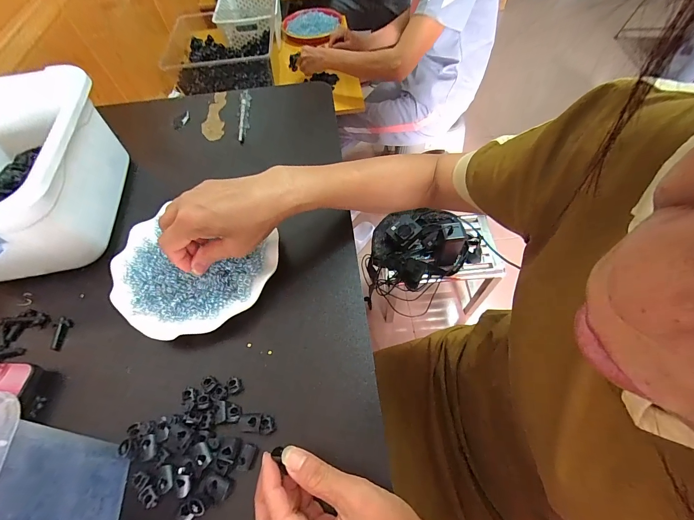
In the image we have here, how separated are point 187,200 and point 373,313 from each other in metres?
0.84

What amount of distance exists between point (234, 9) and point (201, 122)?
0.84 meters

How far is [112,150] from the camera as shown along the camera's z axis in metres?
0.43

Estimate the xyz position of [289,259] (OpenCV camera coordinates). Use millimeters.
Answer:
(-72, -1, 400)

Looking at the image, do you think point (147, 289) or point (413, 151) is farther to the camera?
point (413, 151)

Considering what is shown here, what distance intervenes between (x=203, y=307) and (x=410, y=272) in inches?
21.54

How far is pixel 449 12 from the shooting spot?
71.8cm

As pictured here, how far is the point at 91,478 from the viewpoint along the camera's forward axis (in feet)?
0.78

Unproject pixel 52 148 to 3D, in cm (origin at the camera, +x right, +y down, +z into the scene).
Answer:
(-30.2, -11.5, 33.0)

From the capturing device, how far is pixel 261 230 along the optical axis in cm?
30.3

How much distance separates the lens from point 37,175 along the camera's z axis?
0.32 m

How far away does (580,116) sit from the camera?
22.7 cm

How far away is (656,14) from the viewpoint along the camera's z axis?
5.282 ft

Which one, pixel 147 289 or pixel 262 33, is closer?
pixel 147 289

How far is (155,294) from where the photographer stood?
0.33 m

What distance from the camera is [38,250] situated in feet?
1.14

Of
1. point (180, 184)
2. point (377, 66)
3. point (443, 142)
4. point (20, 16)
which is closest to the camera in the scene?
point (180, 184)

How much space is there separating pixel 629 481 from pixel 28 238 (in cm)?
55.0

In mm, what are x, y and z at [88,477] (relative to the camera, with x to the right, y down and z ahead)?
(-190, 161, 235)

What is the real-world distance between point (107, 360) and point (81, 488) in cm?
13.6

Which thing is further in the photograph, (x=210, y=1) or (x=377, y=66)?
(x=210, y=1)

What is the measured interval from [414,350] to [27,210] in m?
0.52

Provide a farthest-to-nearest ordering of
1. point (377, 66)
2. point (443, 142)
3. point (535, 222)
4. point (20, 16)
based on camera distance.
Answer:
point (443, 142)
point (377, 66)
point (20, 16)
point (535, 222)
